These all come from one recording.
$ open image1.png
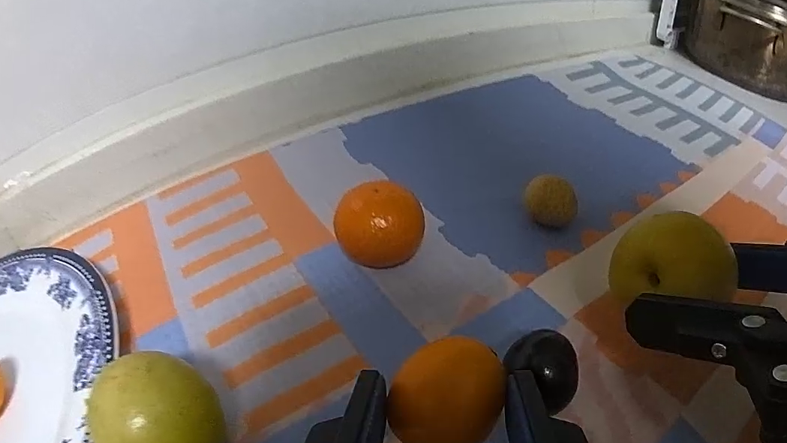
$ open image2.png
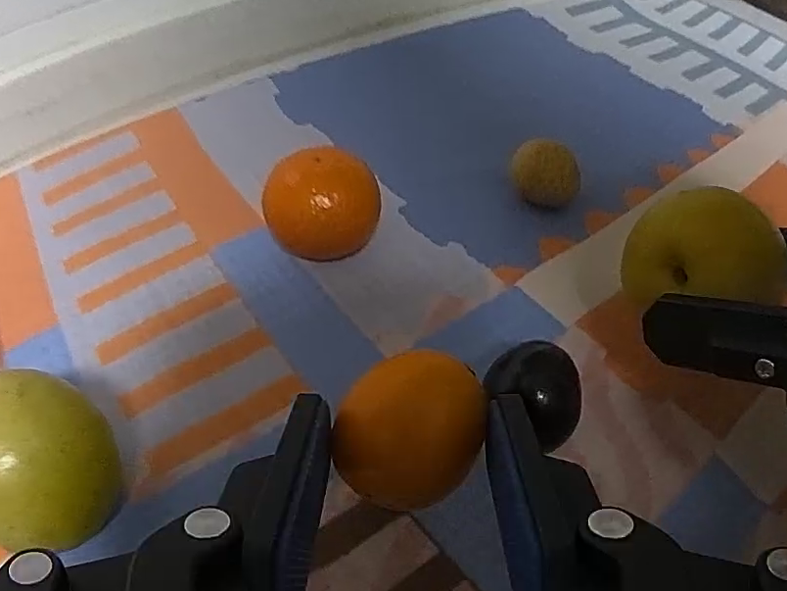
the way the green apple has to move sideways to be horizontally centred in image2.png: right.
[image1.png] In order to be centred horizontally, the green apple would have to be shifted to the right.
